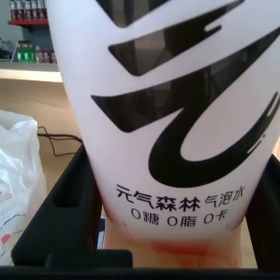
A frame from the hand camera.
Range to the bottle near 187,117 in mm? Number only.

58

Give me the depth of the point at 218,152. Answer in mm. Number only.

64

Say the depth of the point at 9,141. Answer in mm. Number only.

358

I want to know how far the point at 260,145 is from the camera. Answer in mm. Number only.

67

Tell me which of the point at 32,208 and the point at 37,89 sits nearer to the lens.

point at 32,208

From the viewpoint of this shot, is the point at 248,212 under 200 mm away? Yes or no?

Yes

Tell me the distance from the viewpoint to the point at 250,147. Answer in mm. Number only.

66

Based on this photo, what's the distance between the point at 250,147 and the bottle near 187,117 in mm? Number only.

21

